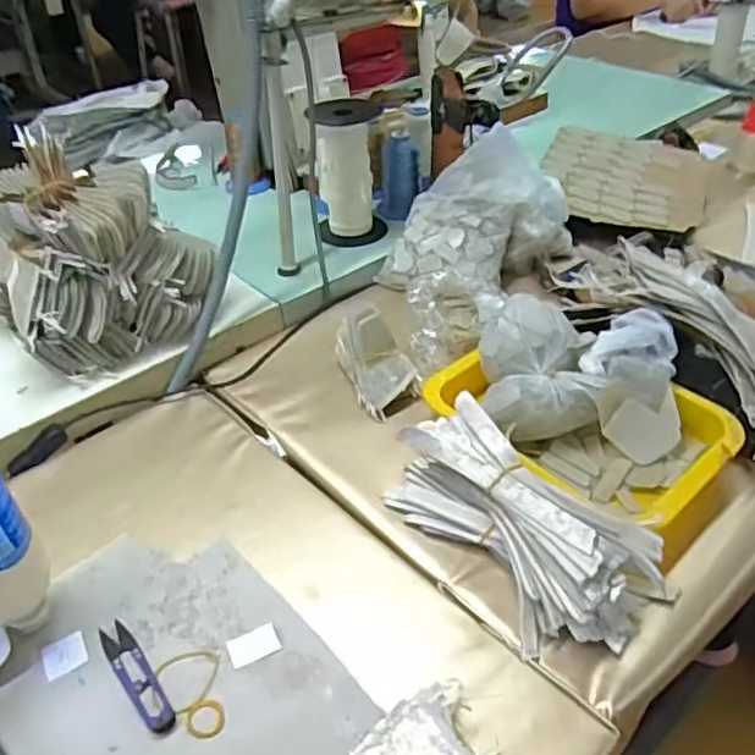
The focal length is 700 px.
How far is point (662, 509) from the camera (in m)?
0.615
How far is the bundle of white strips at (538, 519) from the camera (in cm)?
57.5
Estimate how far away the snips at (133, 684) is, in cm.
50.8
